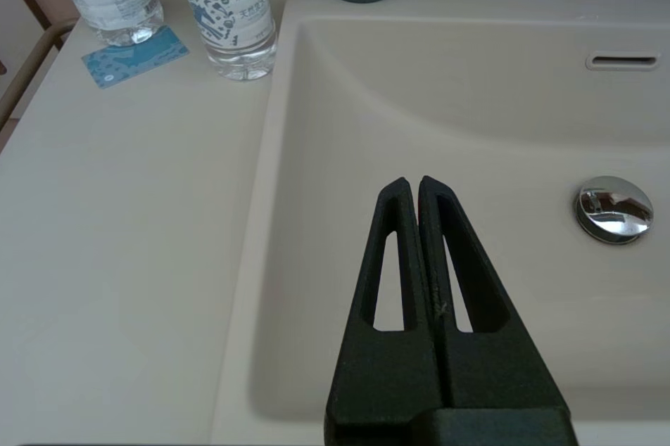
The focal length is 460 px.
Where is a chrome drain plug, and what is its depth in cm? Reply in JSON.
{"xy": [613, 208], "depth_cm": 41.8}
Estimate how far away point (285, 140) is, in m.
0.31
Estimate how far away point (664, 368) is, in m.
0.34
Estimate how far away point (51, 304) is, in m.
0.31
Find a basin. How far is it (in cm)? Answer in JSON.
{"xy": [485, 116], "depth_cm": 44.9}
